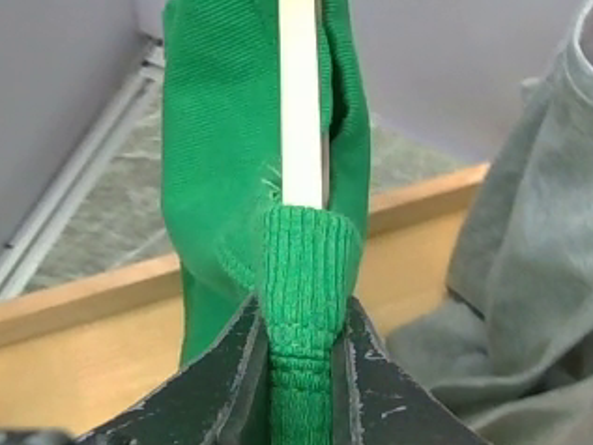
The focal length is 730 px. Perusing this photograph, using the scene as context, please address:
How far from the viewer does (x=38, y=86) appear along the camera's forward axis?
0.616 metres

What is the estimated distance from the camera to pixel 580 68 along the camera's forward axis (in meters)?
0.261

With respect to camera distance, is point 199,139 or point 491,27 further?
point 491,27

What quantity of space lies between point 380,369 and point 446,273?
50.3 cm

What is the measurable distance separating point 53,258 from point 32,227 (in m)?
0.050

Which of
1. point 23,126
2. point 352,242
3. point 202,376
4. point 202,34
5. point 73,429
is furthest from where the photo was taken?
point 23,126

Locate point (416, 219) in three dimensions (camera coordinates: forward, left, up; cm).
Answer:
(64.6, -10.7, 0.3)

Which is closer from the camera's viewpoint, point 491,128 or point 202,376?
point 202,376

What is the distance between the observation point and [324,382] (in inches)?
3.75

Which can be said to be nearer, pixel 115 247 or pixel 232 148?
pixel 232 148

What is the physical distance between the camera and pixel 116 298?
22.74 inches

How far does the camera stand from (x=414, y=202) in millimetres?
624

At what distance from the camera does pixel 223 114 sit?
0.635 feet

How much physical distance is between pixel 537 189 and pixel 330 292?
0.234 metres

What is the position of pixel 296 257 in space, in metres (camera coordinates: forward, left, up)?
(0.125, 0.000, -0.006)

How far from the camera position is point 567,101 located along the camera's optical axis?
276 millimetres

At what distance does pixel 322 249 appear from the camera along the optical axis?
0.125 meters

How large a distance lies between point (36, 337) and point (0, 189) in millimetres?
131

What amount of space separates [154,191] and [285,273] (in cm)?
55.2

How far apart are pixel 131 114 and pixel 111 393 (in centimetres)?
27.0

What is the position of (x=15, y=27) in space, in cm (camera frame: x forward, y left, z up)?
(55.7, 20.9, 14.6)

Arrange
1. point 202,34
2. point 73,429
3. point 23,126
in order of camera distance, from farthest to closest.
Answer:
point 23,126 → point 73,429 → point 202,34

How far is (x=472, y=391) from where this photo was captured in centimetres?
35.2
